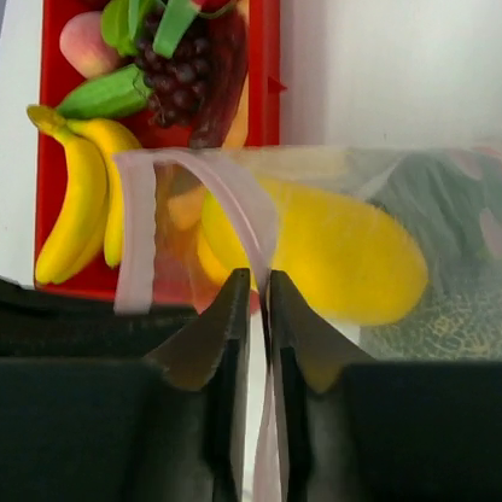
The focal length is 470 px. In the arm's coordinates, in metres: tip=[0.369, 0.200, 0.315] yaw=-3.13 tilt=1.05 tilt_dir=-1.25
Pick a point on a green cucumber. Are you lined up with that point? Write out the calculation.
Green cucumber: at (116, 94)
Spot straight below the gripper: (425, 270)
Gap right in the image ≈ -0.311 m
Gap up in the image ≈ 0.197 m
Image right, in the arm's axes = (cos(yaw), sin(yaw)) = (cos(-3.13), sin(-3.13)) = (-1.000, -0.012)
Image up, in the arm's axes = (-sin(yaw), cos(yaw)) = (0.012, -1.000)
Move = gap right × image right + gap up × image up = -0.311 × (-1.000, -0.012) + 0.197 × (0.012, -1.000) = (0.313, -0.193) m
New position = tip + move = (0.369, 0.200) + (0.313, -0.193) = (0.682, 0.007) m
Length of the move = √(0.313² + (-0.193)²) = 0.368 m
Lined up (within 0.02 m)? 0.368 ≥ 0.02, so no
